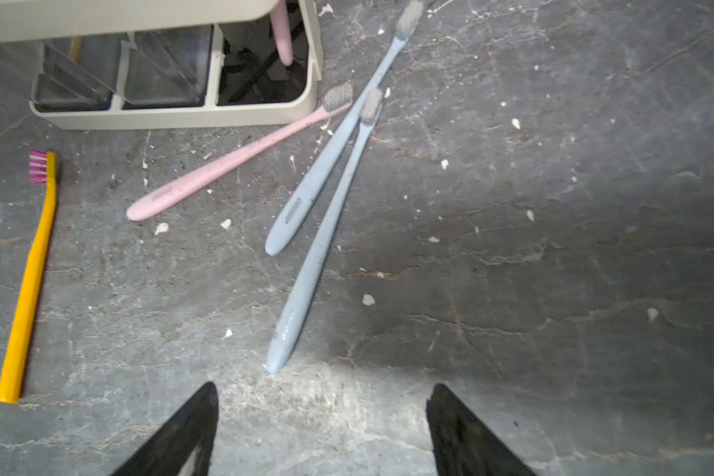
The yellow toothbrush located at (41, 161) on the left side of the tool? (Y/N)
Y.
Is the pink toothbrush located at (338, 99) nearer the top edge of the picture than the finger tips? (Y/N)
Y.
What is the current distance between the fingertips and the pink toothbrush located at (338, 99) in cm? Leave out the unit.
16.4
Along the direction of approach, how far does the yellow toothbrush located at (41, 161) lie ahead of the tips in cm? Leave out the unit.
14.9
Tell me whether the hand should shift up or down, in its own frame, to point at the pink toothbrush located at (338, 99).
up
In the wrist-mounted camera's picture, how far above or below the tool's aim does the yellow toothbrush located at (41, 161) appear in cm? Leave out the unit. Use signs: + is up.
+4.6
